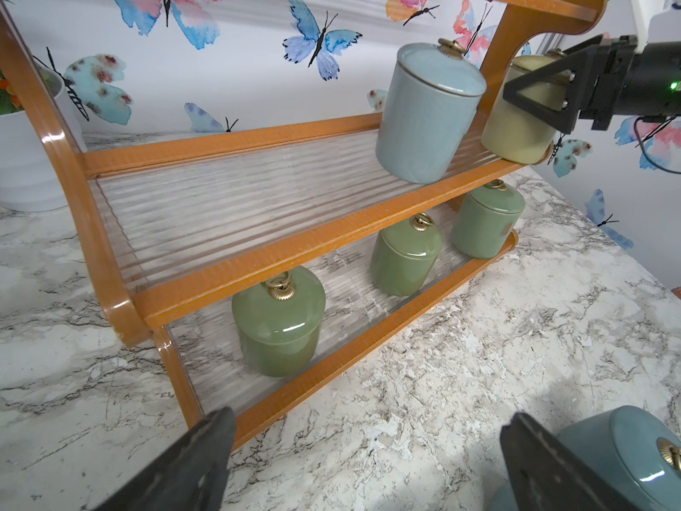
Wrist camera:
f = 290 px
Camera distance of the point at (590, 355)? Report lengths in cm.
35.9 cm from the camera.
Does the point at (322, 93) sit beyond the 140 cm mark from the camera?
no
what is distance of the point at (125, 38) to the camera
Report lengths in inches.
The point at (125, 38) sits about 16.5 in away.
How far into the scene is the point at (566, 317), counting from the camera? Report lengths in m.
Looks like 0.396 m.
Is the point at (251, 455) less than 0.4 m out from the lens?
yes
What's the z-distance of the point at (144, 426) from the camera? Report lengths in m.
Approximately 0.253 m.
